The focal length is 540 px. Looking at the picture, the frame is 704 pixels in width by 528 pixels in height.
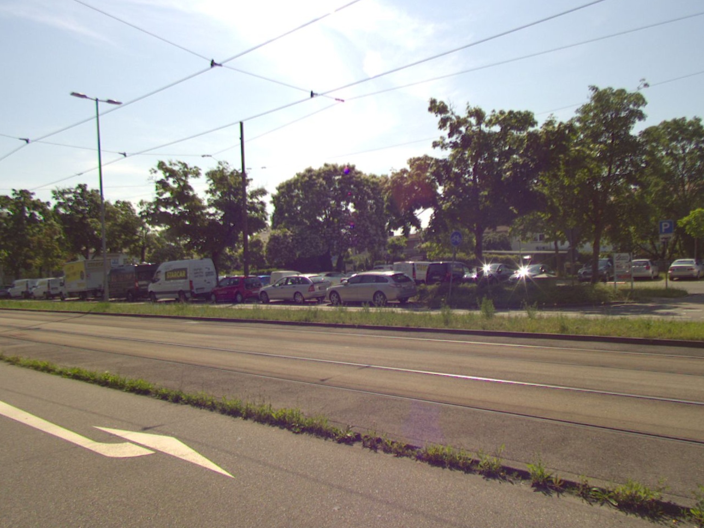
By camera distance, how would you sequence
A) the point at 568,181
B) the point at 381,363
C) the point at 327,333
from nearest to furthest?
the point at 381,363 → the point at 327,333 → the point at 568,181

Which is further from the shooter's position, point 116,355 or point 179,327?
point 179,327

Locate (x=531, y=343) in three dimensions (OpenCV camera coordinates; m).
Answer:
(3.47, 1.50, 10.47)

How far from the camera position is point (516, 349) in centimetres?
992

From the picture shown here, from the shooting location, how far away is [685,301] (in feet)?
67.1

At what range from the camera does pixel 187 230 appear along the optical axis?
35.8 meters

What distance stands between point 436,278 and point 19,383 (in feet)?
86.0

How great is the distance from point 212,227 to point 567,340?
94.3ft

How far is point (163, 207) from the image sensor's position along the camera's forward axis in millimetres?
38319

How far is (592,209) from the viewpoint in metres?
26.3

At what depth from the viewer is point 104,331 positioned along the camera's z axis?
56.9 ft

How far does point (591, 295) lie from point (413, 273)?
577 inches

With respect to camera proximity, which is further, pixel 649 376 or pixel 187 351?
pixel 187 351

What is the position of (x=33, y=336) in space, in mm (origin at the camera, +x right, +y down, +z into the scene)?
(-9804, 2151, 16683)

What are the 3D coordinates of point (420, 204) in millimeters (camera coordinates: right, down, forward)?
(3317, -2776, 26308)

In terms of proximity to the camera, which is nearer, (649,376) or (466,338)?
(649,376)

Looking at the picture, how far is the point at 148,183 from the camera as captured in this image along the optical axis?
37.0 metres

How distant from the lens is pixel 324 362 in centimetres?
937

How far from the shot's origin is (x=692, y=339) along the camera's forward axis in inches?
363

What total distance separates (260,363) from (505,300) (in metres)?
13.8

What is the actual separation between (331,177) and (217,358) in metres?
52.8

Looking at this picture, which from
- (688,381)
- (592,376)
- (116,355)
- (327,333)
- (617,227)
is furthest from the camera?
(617,227)

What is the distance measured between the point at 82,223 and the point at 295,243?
20.4 metres
